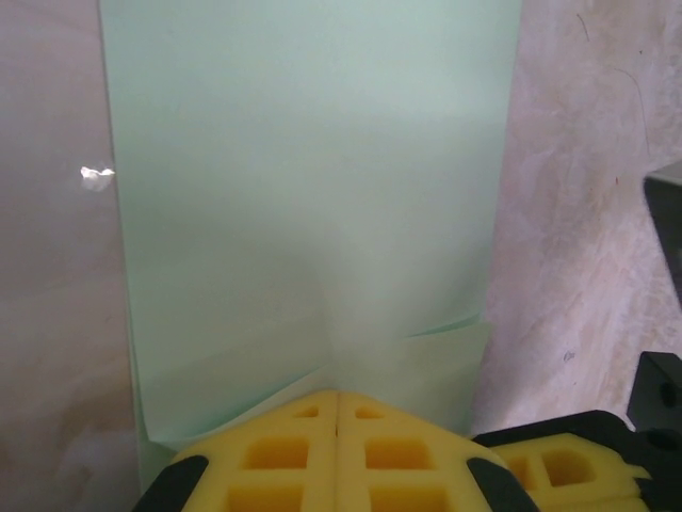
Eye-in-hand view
[request] Measure how far the paper @ <310, 193> and the spot at <59, 405> are from each other. I need it in meters. Just the number.
[reply] 0.052
[request] In this photo, does the paper @ <310, 193> lie less than 0.17m from the point the shot was taken from? Answer yes or no.
[reply] Yes.
[request] How far does the spot at <623, 46> lie from the point of view of this shot? I need it in meters. Just the number.
[reply] 0.164
[request] How far does the spot at <303, 273> lie from the point of view of this shot? I need it in meters. Just the number.
[reply] 0.082
[request] The spot at <580, 27> — depth? I need it in meters. Just the number.
[reply] 0.137
[request] Can you tell me which is farther away, the spot at <237, 63> or the spot at <554, 477>?
[reply] spot at <554, 477>
